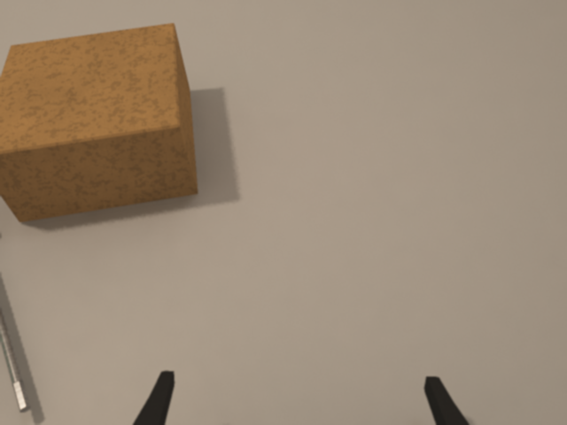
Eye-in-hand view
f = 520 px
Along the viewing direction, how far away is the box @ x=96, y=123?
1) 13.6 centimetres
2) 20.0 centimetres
2
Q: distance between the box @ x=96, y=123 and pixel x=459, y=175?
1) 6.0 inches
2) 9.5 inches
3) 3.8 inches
1
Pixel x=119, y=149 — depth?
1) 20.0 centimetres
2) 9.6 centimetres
1
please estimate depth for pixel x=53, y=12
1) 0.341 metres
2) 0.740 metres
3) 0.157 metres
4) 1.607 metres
1
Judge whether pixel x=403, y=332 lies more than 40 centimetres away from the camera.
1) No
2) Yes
1
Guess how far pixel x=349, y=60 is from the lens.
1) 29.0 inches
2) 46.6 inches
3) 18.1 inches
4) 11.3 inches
4
